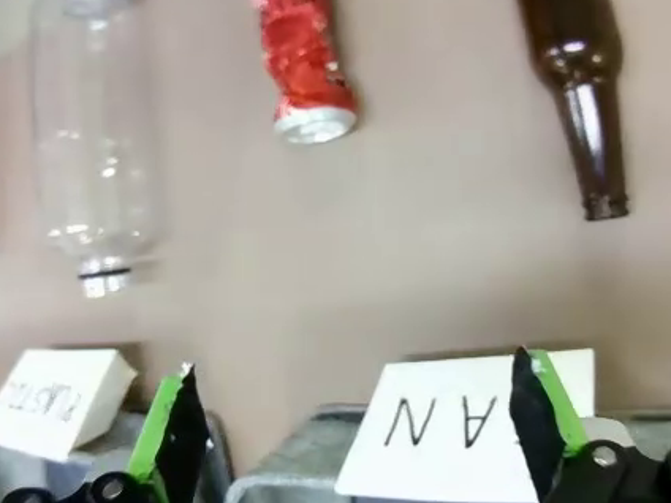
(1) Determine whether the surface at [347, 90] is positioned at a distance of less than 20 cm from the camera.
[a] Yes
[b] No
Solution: b
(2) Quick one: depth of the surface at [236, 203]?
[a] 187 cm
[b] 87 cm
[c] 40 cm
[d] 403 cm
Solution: c
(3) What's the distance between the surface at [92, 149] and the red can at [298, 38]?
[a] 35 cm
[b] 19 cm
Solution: b
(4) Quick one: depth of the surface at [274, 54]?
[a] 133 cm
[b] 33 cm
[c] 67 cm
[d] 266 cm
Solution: b
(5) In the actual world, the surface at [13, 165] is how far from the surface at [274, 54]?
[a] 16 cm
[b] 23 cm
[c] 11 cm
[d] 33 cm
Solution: d
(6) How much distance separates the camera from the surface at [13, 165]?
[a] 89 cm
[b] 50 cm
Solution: b
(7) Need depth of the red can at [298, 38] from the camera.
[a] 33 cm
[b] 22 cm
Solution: a
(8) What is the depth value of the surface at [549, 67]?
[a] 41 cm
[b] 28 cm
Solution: b
